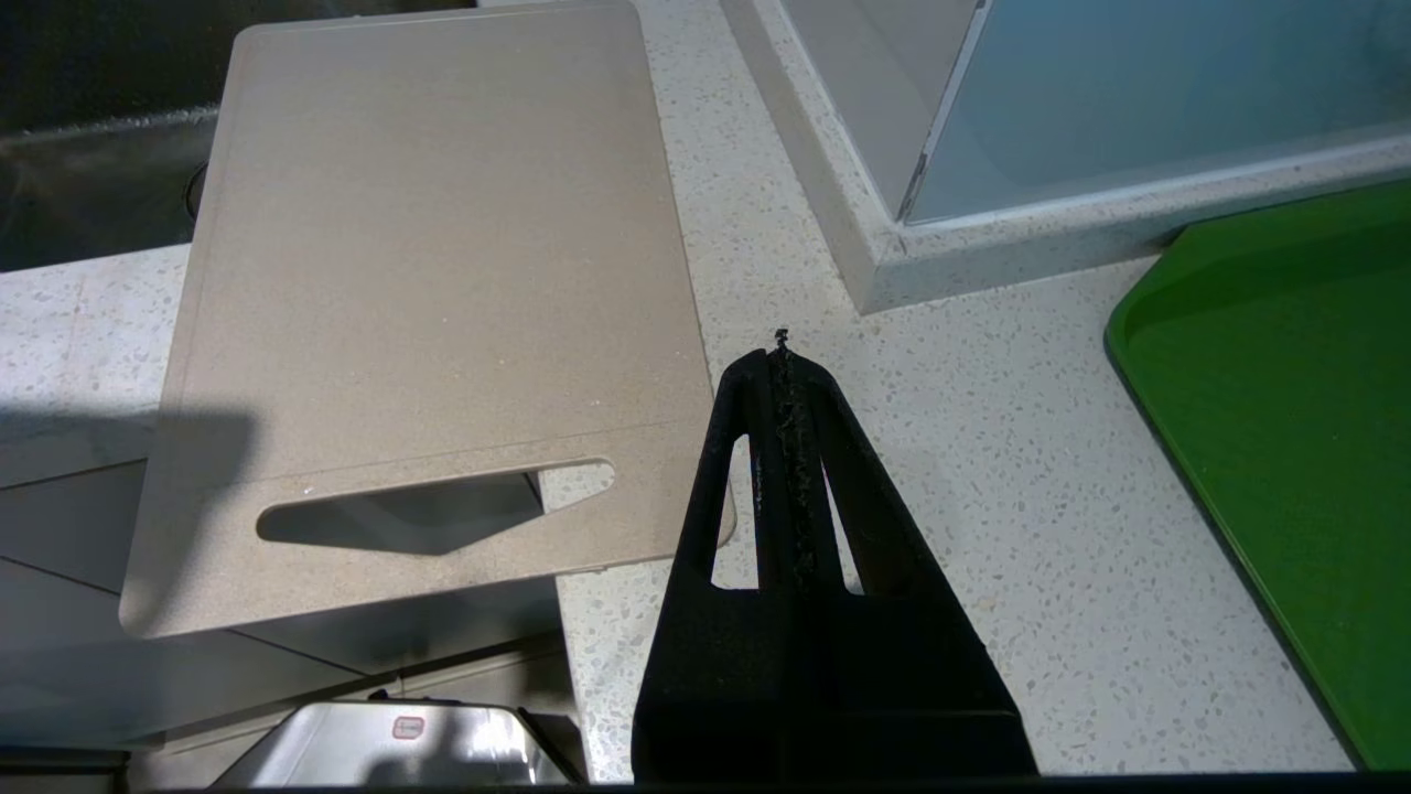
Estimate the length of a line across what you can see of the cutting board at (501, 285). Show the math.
Real size: about 24.9 cm
Edge pixels: (175, 336), (683, 257)
Size in pixels = sqrt((683 - 175)^2 + (336 - 257)^2) = 514 px
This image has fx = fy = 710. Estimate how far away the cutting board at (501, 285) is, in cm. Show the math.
Distance = focal length * real size / size in pixels = 710 * 24.9 / 514 = 34.4 cm
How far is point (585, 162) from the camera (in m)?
0.395
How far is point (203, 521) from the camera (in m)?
0.298
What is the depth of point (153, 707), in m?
0.812
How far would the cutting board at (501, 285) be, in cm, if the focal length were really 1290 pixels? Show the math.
Distance = focal length * real size / size in pixels = 1290 * 24.9 / 514 = 62.5 cm
